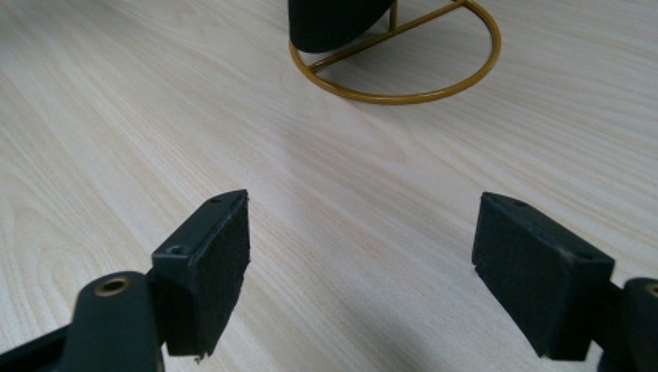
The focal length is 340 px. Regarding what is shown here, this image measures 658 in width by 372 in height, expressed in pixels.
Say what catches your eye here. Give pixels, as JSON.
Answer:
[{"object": "ring", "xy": [396, 96]}]

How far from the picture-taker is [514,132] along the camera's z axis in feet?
0.65

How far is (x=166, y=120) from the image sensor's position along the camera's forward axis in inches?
8.94

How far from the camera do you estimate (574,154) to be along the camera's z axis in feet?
0.61

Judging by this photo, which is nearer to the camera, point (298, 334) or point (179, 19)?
point (298, 334)

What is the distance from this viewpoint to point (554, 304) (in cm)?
6.8

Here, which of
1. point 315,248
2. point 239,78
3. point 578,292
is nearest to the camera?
point 578,292

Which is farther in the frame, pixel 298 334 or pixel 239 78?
pixel 239 78

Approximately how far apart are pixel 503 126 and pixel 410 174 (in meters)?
0.07

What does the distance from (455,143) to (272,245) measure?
0.12m

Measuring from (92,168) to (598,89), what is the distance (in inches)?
12.71

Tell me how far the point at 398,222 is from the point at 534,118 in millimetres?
114

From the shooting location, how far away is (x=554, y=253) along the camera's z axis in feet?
0.22

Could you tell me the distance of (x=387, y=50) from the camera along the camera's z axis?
254mm

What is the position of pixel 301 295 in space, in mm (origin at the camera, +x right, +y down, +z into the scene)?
(-12, 50, 153)

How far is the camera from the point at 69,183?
0.659ft

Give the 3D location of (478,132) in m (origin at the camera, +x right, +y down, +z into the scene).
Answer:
(0.090, -0.032, 0.201)

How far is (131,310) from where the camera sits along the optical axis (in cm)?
5.6
